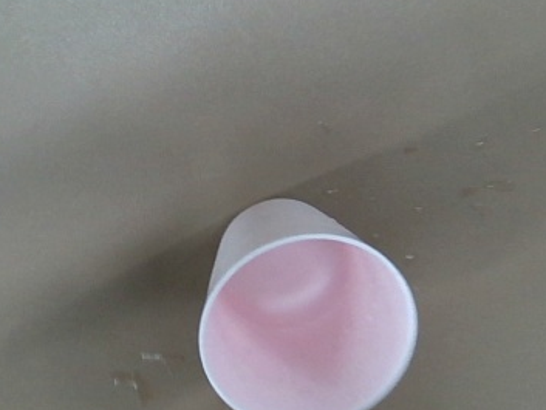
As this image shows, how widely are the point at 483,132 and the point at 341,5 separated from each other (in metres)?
0.090

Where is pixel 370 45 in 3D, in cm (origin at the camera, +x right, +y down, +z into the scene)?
(4.3, -7.0, 26.8)

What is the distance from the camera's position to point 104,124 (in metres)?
0.261

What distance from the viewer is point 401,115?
0.915 feet

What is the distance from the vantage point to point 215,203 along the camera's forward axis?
278mm

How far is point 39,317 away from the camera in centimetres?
28.1

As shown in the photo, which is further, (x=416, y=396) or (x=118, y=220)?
(x=416, y=396)

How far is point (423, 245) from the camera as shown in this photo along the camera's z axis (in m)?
0.299

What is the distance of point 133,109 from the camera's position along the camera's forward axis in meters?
0.261

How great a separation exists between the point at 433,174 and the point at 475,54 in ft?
0.186

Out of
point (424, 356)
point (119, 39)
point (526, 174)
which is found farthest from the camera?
point (424, 356)

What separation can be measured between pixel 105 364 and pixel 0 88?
0.459ft

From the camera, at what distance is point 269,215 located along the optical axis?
0.253 metres

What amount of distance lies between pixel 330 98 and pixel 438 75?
51 millimetres

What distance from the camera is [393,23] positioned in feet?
0.876

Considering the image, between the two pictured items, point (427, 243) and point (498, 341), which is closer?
point (427, 243)

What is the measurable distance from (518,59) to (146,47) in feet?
0.552

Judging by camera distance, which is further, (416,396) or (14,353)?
(416,396)

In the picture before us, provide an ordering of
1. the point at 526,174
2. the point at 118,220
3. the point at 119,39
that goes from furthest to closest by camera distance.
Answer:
the point at 526,174 > the point at 118,220 > the point at 119,39

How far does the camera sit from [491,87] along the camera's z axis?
0.924ft

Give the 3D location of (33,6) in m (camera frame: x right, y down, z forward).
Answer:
(-0.100, -0.082, 0.244)

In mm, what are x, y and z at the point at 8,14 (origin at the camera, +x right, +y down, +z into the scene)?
(-110, -79, 243)
